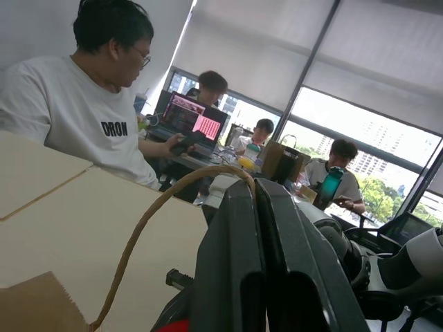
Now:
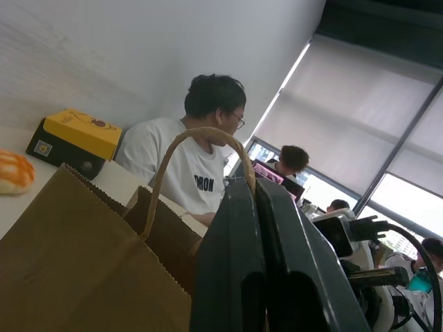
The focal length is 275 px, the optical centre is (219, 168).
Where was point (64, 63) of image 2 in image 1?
out of view
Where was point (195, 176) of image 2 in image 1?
[102, 122]
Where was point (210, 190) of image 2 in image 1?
[125, 134]
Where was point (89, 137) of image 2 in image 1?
out of view
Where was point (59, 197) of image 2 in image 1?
out of view
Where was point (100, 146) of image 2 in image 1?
out of view
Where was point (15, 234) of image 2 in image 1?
out of view
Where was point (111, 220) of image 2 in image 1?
out of view
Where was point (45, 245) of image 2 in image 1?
out of view
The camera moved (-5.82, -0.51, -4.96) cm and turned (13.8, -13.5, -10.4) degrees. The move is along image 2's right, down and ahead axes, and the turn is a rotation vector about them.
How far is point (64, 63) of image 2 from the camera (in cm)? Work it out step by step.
In image 1: out of view, so can't triangulate
Estimated depth ≈ 69.6 cm
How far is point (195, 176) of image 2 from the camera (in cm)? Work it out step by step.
In image 1: (102, 122)
Lens distortion: small
With the camera's turn undone = (102, 122) rotated by (-13.8, 13.5, 10.4) degrees = (177, 176)
Parallax in x = 177 - 195 = -18 px
Pixels from centre = 177 - 219 = -42 px
Depth = (focal length * move right - pixels from centre * move ahead) / parallax = (275 * (-5.82) - (-42) * (-4.96)) / (-18) = (-1600.5 - 208.32) / (-18) = -1808.82 / (-18) = 100.5 cm
